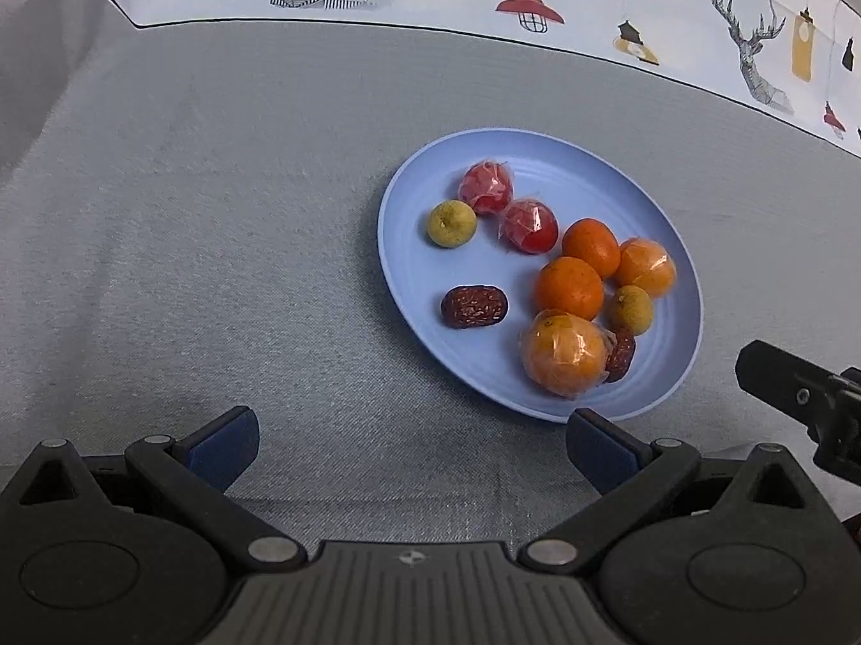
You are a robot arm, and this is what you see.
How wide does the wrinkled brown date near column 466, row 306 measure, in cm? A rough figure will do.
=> around 2 cm
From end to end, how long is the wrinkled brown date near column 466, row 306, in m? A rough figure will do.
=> around 0.03 m
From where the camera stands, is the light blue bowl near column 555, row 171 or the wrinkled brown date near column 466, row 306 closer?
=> the wrinkled brown date
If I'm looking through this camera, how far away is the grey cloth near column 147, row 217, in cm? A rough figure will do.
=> around 24 cm
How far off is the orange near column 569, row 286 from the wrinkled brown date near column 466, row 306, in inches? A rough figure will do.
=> around 2 in
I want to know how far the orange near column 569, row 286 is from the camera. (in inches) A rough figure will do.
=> around 9 in
